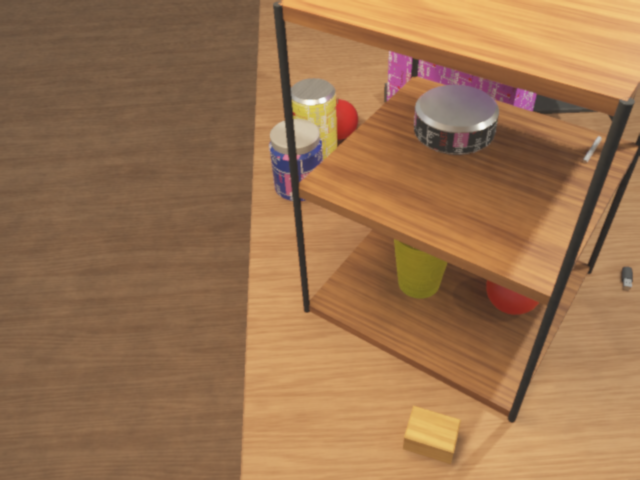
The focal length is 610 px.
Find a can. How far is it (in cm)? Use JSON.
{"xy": [455, 119], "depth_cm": 61.5}
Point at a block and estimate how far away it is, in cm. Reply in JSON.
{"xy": [431, 434], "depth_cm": 60.0}
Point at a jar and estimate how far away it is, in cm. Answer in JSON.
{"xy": [305, 154], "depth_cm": 82.9}
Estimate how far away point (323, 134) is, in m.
0.890
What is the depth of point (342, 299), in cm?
74.2
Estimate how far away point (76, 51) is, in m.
2.544
